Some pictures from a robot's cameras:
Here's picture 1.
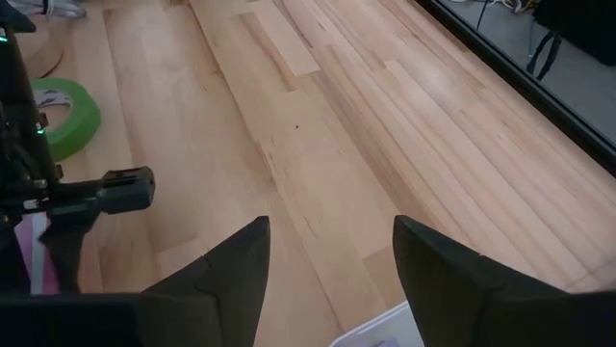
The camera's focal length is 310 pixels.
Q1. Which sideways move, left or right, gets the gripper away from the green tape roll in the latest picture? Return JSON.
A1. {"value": "right"}

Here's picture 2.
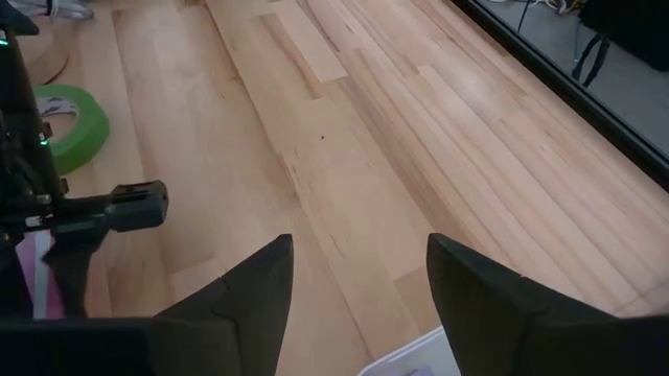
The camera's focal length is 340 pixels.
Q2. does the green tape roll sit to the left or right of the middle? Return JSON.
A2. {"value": "left"}

